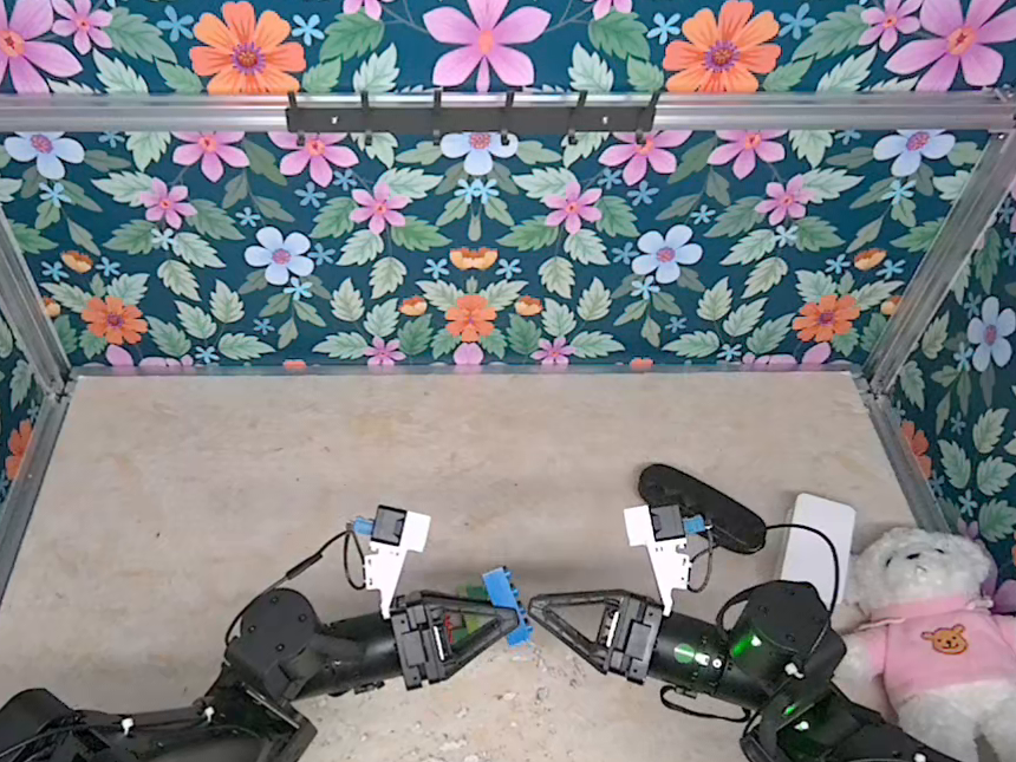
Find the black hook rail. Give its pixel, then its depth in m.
(368, 119), 0.937 m
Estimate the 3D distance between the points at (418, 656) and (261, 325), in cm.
66.0
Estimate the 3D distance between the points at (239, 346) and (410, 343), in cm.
24.5
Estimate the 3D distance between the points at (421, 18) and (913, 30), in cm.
51.1
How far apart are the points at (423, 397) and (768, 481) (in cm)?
46.4
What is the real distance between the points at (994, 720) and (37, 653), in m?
0.989
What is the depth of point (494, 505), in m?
1.084
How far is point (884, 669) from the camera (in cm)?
89.4
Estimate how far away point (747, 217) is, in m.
1.082
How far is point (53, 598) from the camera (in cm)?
100.0
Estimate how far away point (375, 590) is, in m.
0.727
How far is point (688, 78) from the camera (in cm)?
93.8
